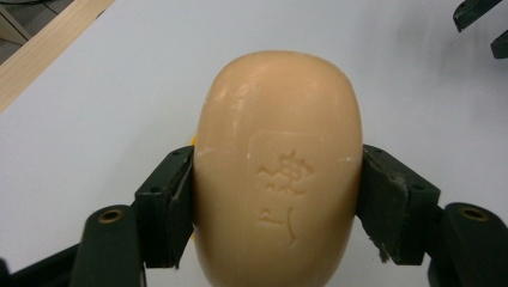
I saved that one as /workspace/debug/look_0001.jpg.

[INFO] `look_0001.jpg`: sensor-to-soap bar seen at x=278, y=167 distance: 7.3 cm
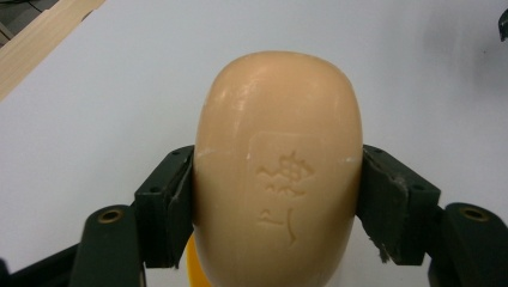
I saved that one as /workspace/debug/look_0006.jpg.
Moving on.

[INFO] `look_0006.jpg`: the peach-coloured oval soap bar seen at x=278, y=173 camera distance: 7.3 cm
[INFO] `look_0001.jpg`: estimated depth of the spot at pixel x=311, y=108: 7.3 cm
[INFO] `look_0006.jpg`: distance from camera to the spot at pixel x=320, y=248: 7.9 cm
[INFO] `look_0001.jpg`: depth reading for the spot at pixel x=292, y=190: 7.3 cm
